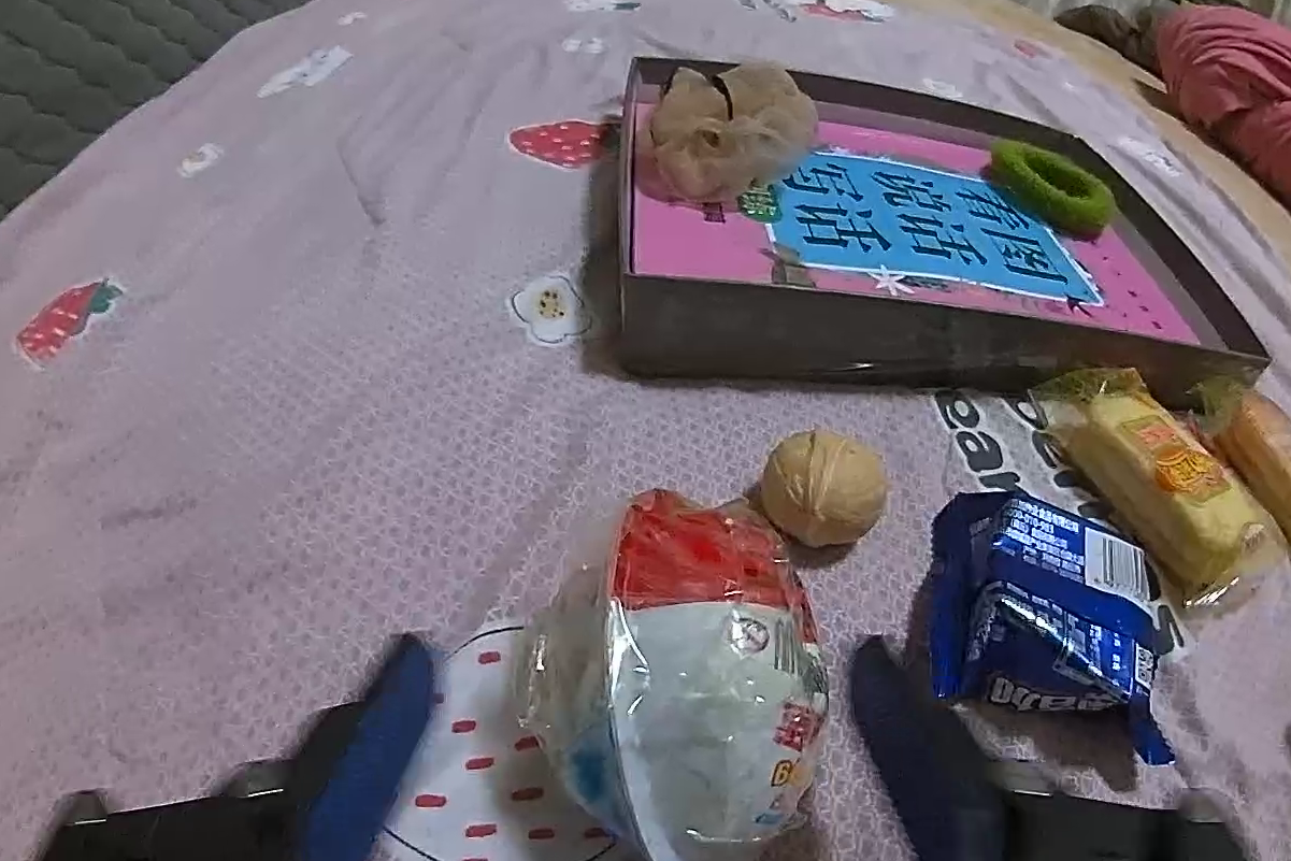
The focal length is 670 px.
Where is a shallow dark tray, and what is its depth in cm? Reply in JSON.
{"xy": [873, 344], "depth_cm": 20.7}
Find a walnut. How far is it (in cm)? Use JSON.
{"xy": [823, 492], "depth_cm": 15.6}
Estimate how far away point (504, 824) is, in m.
0.114
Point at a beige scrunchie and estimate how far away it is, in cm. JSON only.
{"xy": [728, 128], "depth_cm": 26.5}
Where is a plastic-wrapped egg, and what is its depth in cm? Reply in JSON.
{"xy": [675, 697], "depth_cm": 9.3}
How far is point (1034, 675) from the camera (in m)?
0.127
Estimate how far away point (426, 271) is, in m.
0.230
